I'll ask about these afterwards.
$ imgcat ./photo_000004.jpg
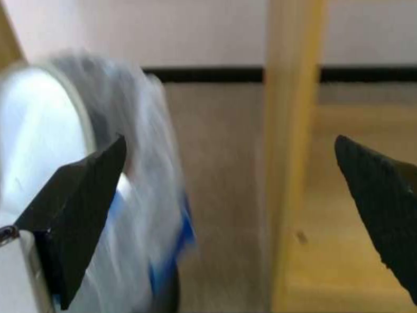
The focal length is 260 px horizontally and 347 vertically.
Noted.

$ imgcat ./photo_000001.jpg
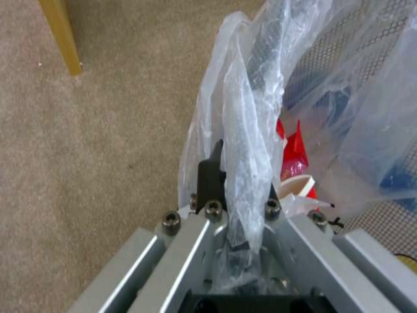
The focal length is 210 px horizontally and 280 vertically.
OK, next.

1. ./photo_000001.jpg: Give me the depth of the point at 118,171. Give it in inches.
16.3 inches
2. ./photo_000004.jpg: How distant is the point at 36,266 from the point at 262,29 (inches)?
33.7 inches
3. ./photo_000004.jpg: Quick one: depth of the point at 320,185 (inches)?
19.1 inches
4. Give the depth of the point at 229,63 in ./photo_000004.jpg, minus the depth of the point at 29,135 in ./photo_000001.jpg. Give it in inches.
19.2 inches
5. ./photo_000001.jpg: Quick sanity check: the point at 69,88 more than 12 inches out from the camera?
yes
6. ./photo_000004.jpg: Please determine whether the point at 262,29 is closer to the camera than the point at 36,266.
no
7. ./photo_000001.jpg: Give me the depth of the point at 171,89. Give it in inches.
19.6 inches
